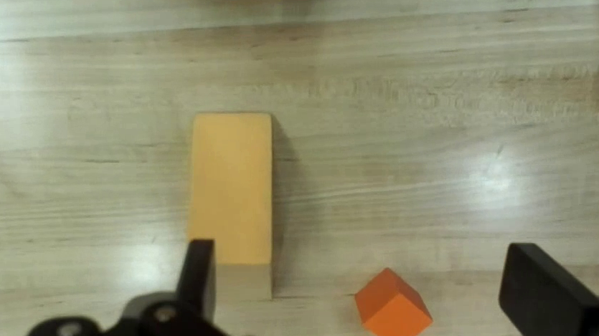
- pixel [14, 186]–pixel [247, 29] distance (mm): 144
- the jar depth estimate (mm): Not visible
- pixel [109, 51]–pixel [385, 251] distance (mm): 173
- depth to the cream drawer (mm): No cream drawer visible
